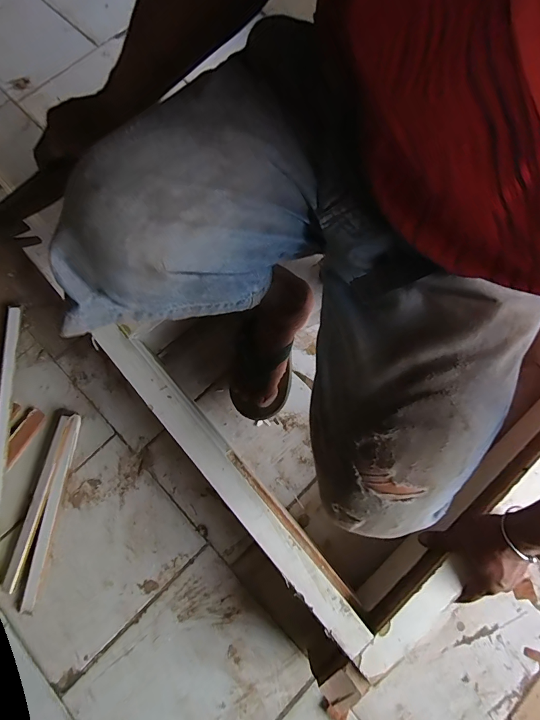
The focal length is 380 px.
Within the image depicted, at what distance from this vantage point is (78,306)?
30.9cm

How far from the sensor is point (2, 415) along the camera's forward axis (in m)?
0.66

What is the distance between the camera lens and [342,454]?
369 millimetres

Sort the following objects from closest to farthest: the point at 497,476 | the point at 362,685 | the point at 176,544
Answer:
the point at 362,685 < the point at 497,476 < the point at 176,544

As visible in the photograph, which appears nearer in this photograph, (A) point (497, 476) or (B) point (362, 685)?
(B) point (362, 685)

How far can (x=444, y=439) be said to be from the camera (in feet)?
1.12

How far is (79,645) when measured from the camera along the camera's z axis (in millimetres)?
573

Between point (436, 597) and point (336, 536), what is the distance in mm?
171

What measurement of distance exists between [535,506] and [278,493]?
357mm

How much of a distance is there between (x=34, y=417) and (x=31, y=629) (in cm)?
33.0

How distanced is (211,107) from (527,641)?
0.80 metres

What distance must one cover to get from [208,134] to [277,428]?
1.590 ft

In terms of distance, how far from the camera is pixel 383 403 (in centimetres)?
35.7

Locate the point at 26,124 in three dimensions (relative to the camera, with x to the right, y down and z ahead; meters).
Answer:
(-0.560, -0.541, 0.863)

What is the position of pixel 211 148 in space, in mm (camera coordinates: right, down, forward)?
(-42, -152, 269)

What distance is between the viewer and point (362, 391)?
0.37 m

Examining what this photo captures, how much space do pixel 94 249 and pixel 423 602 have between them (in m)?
0.53

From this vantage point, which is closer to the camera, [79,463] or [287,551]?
[287,551]

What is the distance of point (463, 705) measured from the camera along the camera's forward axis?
1.779ft

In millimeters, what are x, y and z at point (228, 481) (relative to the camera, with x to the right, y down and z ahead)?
(-56, 165, 511)

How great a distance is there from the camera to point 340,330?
40.5cm

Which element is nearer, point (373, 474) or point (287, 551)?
point (373, 474)

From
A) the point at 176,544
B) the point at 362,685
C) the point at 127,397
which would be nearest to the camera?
the point at 362,685
